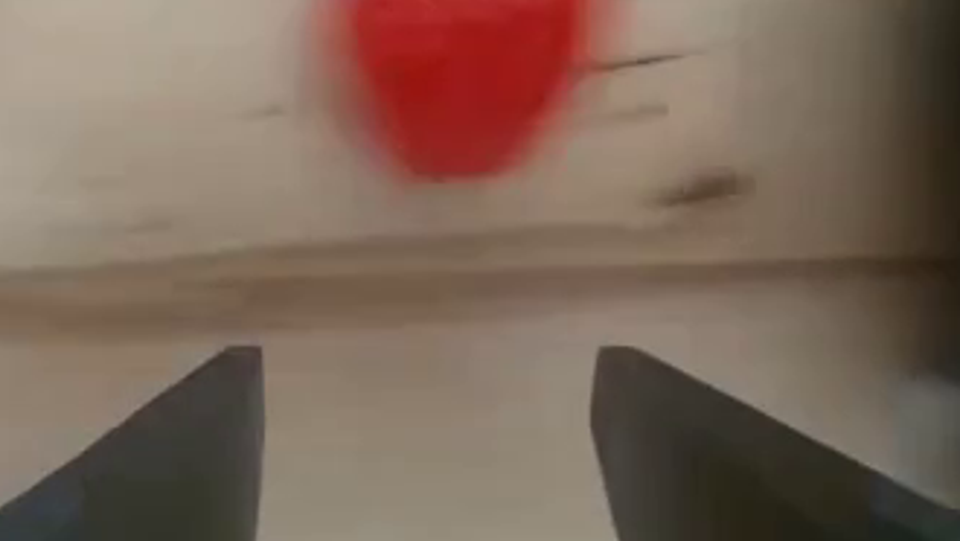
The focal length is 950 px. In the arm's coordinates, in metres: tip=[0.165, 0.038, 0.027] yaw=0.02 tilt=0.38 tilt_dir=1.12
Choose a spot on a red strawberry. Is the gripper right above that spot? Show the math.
Red strawberry: pixel (466, 30)
Where the gripper would land: (366, 316)
Offset right in the picture ~ 0.007 m
Offset up in the picture ~ 0.041 m
Picture right, in the arm's axes = (cos(yaw), sin(yaw)) = (cos(0.02), sin(0.02)) = (1.000, 0.020)
Picture up, in the arm's axes = (-sin(yaw), cos(yaw)) = (-0.020, 1.000)
Move = offset right * picture right + offset up * picture up = 0.007 * (1.000, 0.020) + 0.041 * (-0.020, 1.000) = (0.006, 0.041) m
Goal = tip + move = (0.165, 0.038) + (0.006, 0.041) = (0.171, 0.079) m
Distance to move = sqrt(0.006**2 + 0.041**2) = 0.041 m
Lined up (within 0.02 m)? 0.041 >= 0.02, so no
